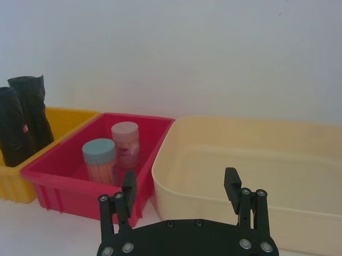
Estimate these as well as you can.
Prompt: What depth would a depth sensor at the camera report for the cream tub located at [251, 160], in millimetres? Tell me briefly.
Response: The cream tub located at [251, 160] sits about 432 millimeters away.

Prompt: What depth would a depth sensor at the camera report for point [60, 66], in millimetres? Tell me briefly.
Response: Point [60, 66] sits about 573 millimeters away.

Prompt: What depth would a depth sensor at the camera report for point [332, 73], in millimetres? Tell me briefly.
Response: Point [332, 73] sits about 397 millimeters away.

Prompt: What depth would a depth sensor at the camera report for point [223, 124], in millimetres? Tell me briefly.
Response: Point [223, 124] sits about 459 millimeters away.

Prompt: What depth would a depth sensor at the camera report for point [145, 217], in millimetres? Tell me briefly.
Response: Point [145, 217] sits about 313 millimeters away.

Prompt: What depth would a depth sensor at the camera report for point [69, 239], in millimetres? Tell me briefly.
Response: Point [69, 239] sits about 285 millimeters away.

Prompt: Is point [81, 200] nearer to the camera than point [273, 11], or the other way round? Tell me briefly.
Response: The closer one is point [81, 200].

